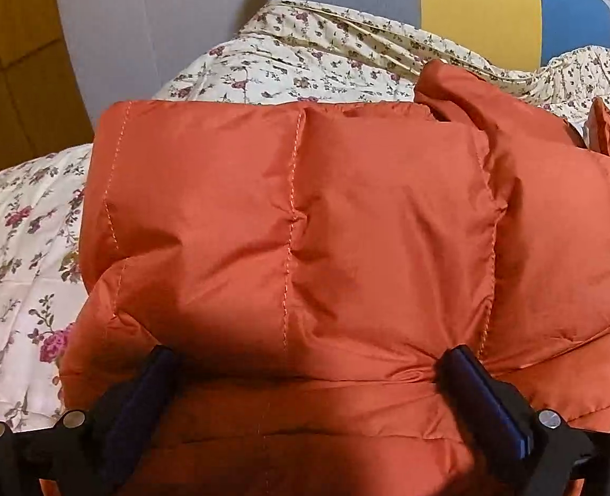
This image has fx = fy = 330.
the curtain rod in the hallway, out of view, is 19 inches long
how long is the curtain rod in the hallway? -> 19 inches
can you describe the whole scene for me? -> a puffy orange quilted garment is bunched or folded up on a surface covered in white fabric with a pink floral print. two dark gripper fingers press into it from the bottom of the view. behind it there's a grey surface, a bit of yellow and blue, and something brown in the top left corner.
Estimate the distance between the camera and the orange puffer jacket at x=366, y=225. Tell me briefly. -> Its depth is about 10.6 centimeters.
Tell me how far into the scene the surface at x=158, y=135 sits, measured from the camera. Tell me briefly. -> Looks like 11.0 centimeters.
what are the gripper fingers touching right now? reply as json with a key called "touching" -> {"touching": "orange quilted puffer jacket"}
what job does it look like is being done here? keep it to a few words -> folding a puffer jacket
